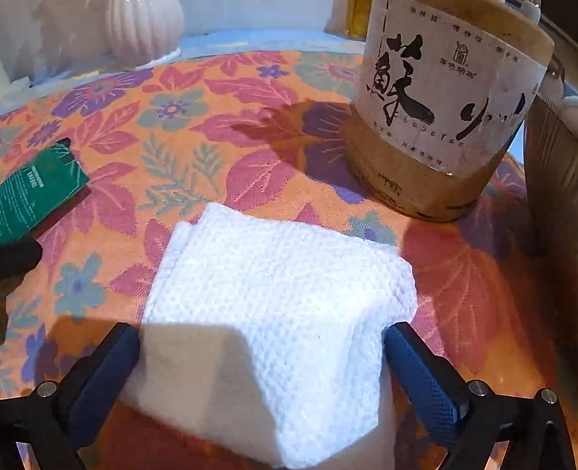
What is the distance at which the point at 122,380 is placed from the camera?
3.18 inches

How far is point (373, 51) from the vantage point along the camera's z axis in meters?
0.111

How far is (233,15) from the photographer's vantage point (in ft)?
1.103

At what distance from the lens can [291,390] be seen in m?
0.092

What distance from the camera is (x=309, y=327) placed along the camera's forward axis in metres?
0.105

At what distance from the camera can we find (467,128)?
4.00 inches

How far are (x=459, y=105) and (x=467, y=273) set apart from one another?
83 mm

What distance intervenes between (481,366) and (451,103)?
0.114 metres

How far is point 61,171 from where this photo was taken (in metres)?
0.143

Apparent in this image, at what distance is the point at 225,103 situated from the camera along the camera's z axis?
0.205 meters

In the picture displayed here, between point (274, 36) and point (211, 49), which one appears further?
point (274, 36)

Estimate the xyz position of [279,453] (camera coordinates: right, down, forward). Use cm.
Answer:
(-0.1, 7.5, 8.0)

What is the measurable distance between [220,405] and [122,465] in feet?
0.163

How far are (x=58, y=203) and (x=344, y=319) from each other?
0.160m

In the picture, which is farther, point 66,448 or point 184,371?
point 184,371

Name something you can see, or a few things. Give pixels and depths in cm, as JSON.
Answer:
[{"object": "cylindrical brown pen holder", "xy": [446, 95], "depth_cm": 9.5}, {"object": "folded white waffle-textured cloth", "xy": [276, 332], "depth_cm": 10.4}, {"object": "ribbed white vase", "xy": [143, 19], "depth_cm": 20.8}]

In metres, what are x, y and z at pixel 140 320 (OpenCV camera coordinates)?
(-0.062, 0.036, 0.108)

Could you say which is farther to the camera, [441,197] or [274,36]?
[274,36]
